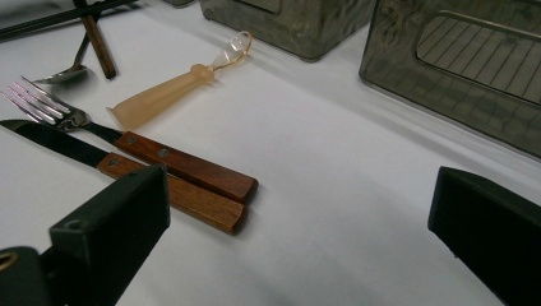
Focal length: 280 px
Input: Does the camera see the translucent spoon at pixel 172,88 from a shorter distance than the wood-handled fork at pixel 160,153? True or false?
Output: false
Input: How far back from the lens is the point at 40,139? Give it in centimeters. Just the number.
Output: 18.6
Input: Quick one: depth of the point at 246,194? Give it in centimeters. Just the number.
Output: 14.7
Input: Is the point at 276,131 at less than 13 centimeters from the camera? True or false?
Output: false
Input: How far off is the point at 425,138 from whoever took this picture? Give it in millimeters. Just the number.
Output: 173
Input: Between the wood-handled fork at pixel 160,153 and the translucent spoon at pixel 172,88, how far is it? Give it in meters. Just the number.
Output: 0.065
